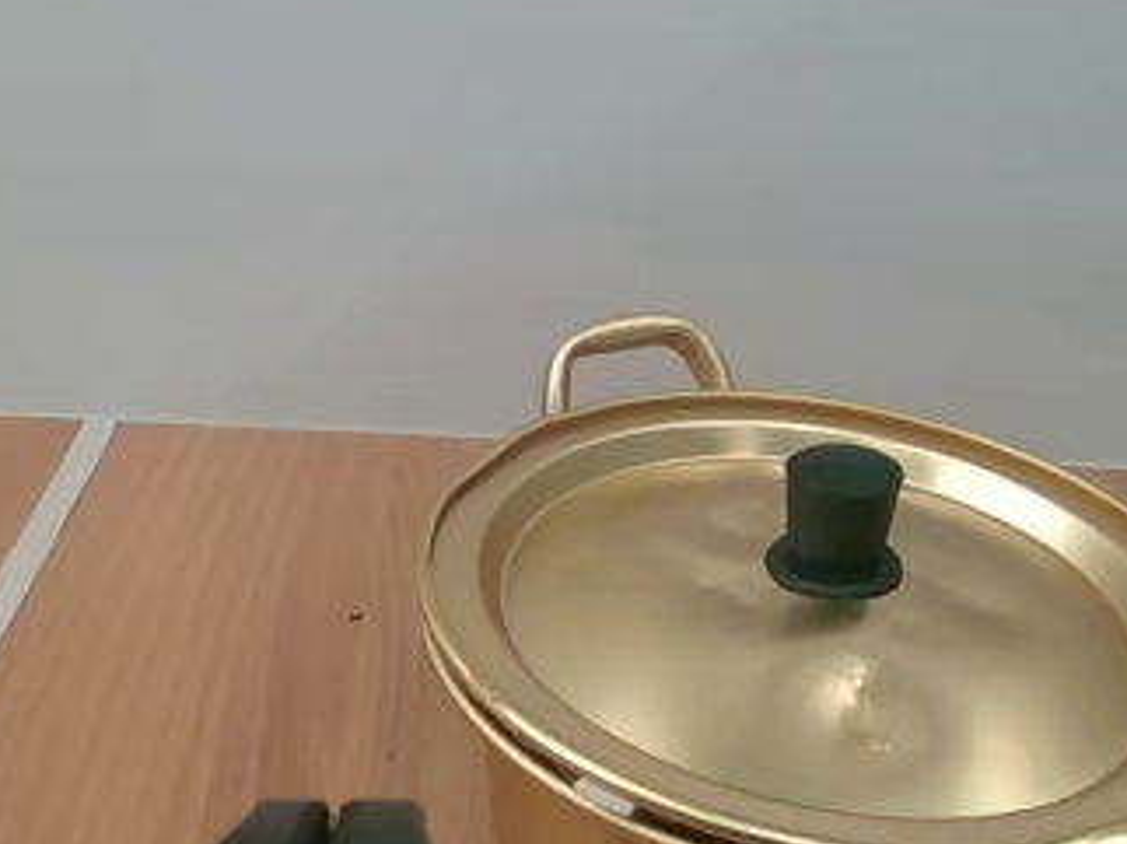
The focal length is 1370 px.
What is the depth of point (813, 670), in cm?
26.2
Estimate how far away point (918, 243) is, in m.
0.457
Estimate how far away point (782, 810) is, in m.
0.226
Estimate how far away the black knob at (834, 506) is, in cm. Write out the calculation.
True span: about 3.2 cm
Endpoints: (831, 600), (837, 443)
Span in the image = sqrt((837 - 831)^2 + (600 - 443)^2) = 157 px
Depth = focal length * true span / span in the image = 1370 * 3.2 / 157 = 27.9 cm
